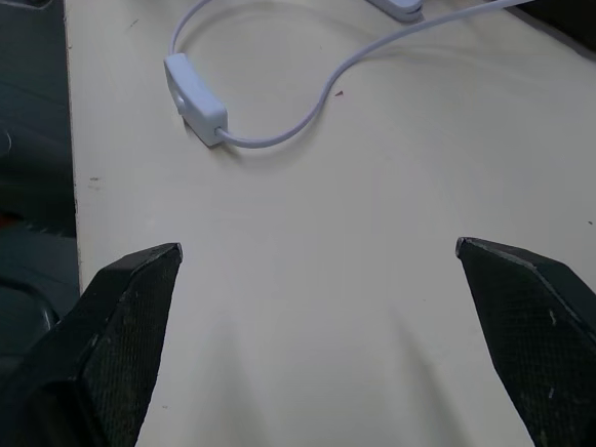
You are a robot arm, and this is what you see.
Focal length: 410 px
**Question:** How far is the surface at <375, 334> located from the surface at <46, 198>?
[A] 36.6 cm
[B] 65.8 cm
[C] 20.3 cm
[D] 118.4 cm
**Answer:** A

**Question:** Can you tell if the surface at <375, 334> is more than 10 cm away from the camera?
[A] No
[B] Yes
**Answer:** B

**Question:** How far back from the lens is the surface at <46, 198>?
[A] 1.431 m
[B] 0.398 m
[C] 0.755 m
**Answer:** B

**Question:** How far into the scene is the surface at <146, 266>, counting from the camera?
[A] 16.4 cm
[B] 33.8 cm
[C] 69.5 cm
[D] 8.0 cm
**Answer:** D

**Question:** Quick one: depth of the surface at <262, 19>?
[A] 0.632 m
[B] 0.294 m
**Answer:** B

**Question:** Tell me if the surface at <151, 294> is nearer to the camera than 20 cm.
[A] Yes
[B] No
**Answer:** A

